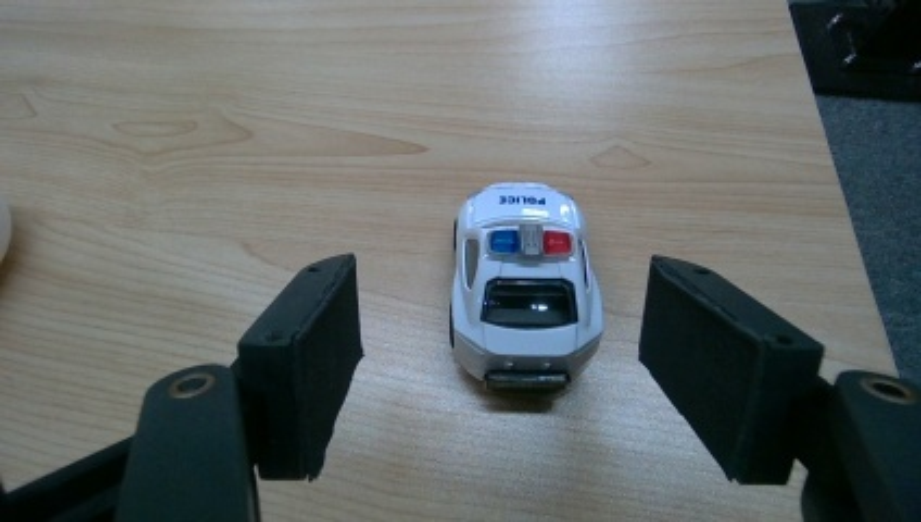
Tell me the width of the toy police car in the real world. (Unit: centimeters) 3.7 centimetres
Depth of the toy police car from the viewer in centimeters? It's roughly 12.0 centimetres from the lens.
